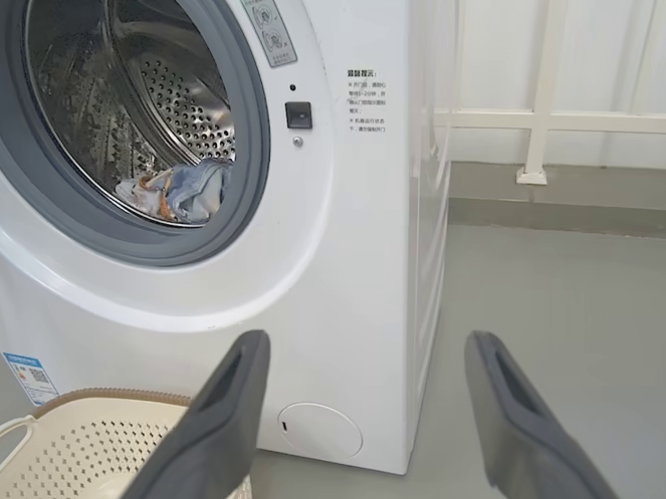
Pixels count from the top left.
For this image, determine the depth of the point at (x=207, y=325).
That's 55 centimeters.
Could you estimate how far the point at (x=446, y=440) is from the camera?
The depth is 66 centimeters.
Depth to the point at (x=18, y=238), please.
About 58 centimeters from the camera.
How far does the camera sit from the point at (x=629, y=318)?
Looks like 85 centimeters.
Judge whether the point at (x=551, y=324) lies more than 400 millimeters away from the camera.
Yep
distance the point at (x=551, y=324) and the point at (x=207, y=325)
Approximately 60 centimeters.
